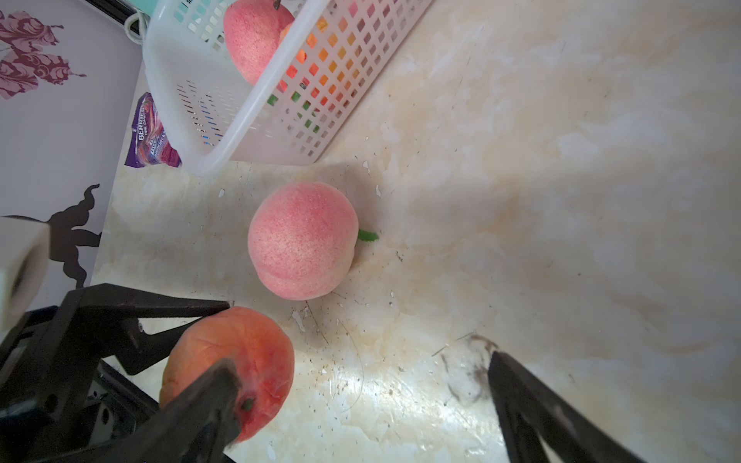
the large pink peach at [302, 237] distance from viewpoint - 161 mm
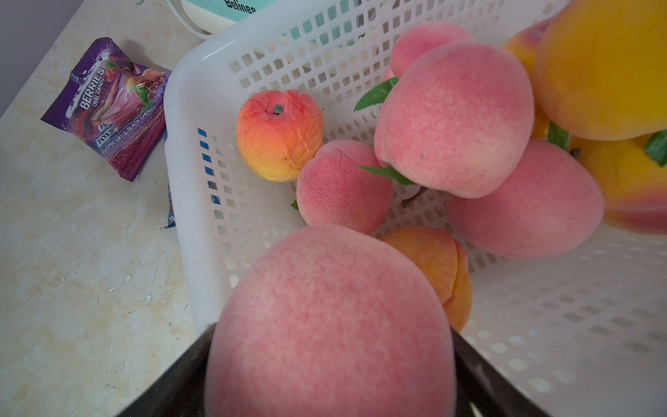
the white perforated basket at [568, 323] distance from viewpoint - 135 mm
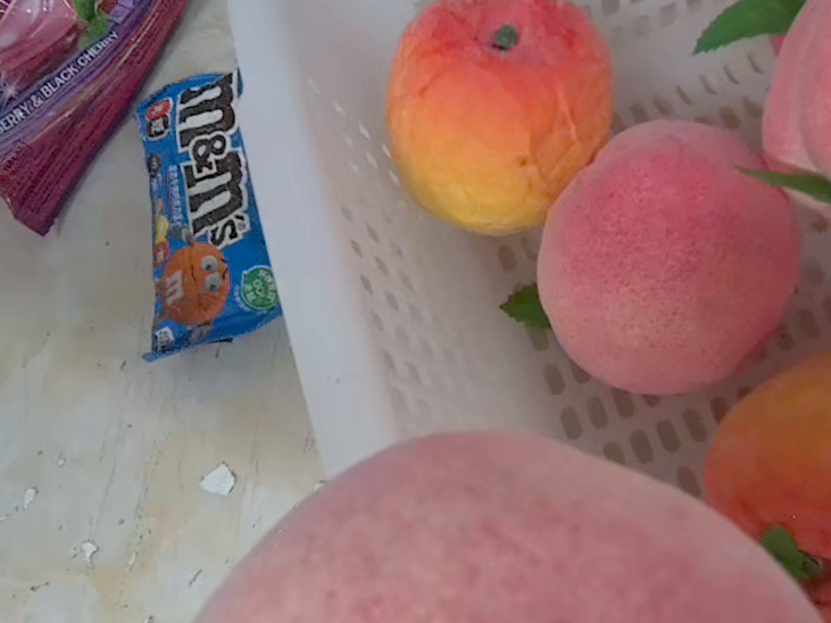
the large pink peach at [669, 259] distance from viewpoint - 201 mm
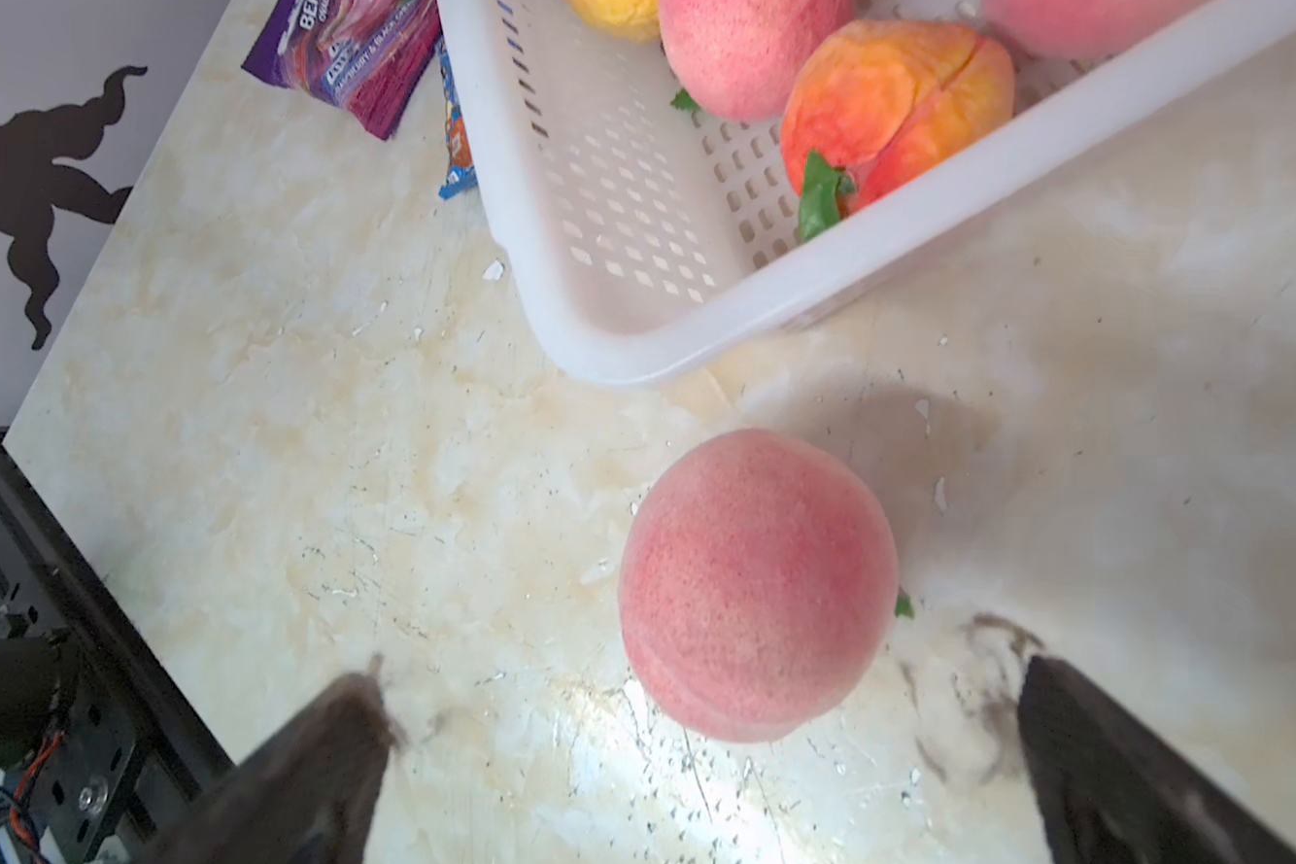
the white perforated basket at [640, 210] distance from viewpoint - 249 mm
